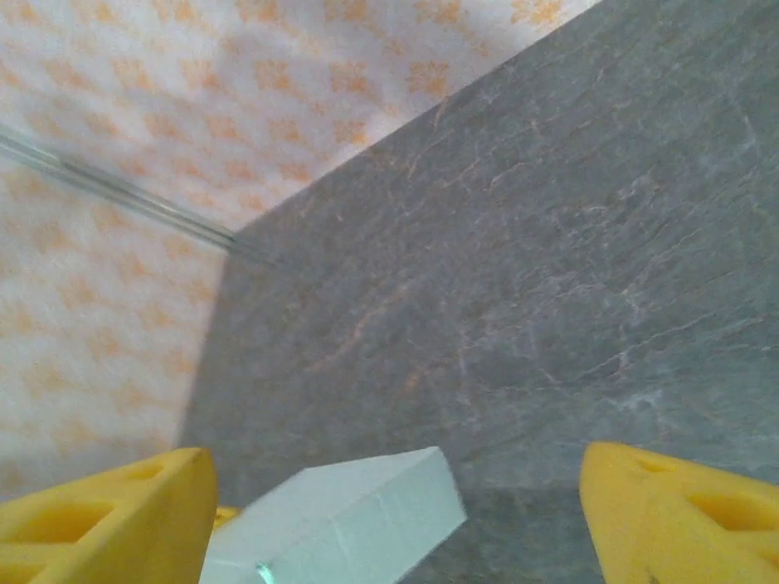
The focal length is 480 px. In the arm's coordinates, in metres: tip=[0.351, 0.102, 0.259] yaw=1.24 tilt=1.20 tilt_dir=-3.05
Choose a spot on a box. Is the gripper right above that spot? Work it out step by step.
Box: pixel (347, 517)
Where the gripper would land: (752, 539)
Offset right in the image: about -0.113 m
Offset up in the image: about 0.006 m
Image right, in the arm's axes = (cos(yaw), sin(yaw)) = (cos(1.24), sin(1.24)) = (0.325, 0.946)
Image up, in the arm's axes = (-sin(yaw), cos(yaw)) = (-0.946, 0.325)
Move = offset right * image right + offset up * image up = -0.113 * (0.325, 0.946) + 0.006 * (-0.946, 0.325) = (-0.042, -0.105) m
Target = tip + move = (0.351, 0.102) + (-0.042, -0.105) = (0.309, -0.003) m
Distance to move = sqrt((-0.042)^2 + (-0.105)^2) = 0.113 m
Lined up (within 0.02 m)? 0.113 >= 0.02, so no
